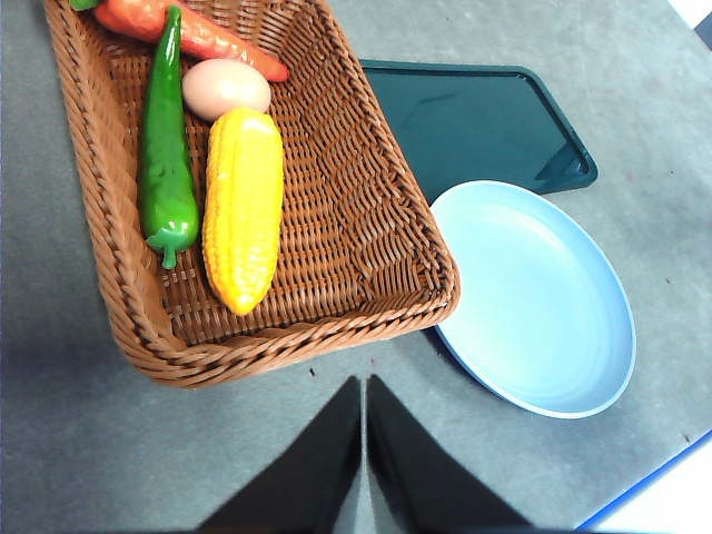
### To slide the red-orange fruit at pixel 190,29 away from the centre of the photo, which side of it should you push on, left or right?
right

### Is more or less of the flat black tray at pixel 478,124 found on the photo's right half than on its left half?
more

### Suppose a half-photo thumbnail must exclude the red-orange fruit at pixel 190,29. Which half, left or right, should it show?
right

